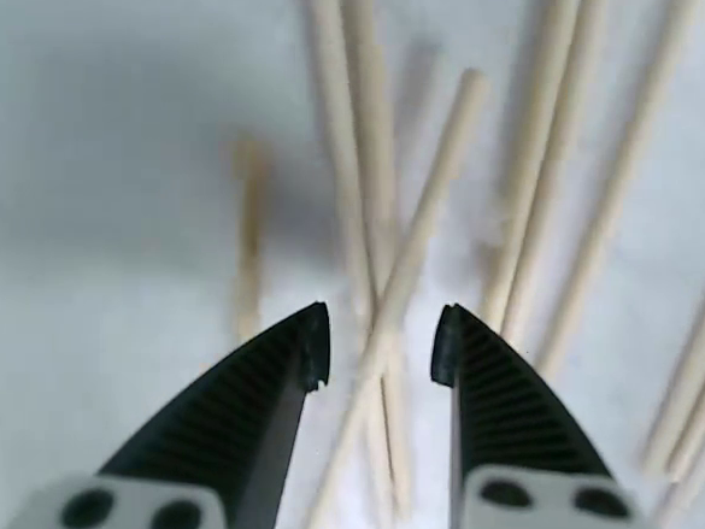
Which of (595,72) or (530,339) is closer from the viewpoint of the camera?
(595,72)

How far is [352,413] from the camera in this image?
150mm

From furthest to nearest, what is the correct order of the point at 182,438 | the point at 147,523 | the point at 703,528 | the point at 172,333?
the point at 703,528 → the point at 172,333 → the point at 182,438 → the point at 147,523

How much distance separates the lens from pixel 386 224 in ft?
0.421

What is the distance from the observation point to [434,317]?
139mm

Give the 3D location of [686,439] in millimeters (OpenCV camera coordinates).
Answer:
(96, 50, 155)

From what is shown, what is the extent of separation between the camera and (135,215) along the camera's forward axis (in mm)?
128

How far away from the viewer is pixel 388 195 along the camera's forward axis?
0.126 meters

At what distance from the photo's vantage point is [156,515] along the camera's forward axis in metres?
0.073

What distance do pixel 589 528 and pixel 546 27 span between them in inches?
3.67

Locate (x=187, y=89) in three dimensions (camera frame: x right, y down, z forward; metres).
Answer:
(-0.035, -0.037, 0.117)

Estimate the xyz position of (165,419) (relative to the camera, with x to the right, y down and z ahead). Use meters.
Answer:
(-0.032, 0.027, 0.094)

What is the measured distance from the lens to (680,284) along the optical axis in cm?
13.6

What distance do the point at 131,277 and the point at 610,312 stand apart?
4.75 inches

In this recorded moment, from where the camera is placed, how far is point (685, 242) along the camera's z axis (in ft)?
0.433

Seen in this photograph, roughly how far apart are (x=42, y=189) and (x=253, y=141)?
0.049 m

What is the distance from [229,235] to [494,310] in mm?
69

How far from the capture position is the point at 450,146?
0.121 meters

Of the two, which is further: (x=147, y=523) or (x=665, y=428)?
(x=665, y=428)

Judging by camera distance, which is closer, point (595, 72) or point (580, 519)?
point (580, 519)

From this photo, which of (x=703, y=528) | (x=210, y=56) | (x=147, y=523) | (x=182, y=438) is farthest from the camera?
(x=703, y=528)

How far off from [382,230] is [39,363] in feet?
0.313

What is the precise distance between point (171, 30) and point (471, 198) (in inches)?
2.92
